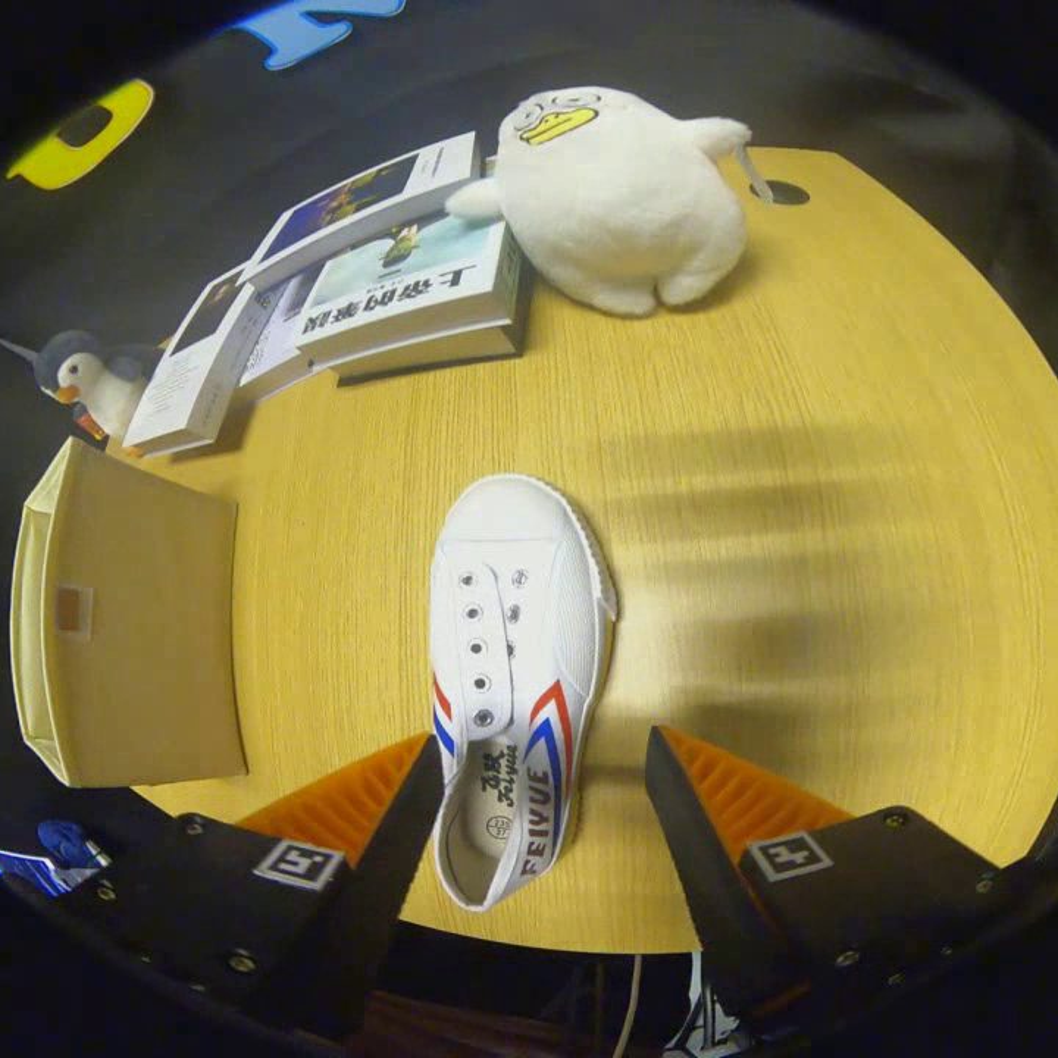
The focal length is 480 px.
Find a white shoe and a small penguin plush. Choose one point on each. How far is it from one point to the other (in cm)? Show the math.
White shoe: pixel (519, 578), depth ≈ 21.2 cm
Small penguin plush: pixel (617, 207), depth ≈ 18.3 cm
Difference in the image plane ≈ 21.7 cm
Depth difference = 21.2 - 18.3 = 2.9 cm
Total distance = √(difference in the image plane² + depth difference²) = √(21.7² + 2.9²) = 21.9 cm
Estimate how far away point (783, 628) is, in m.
0.22
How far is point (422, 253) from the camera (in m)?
0.27
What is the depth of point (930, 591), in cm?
19.5
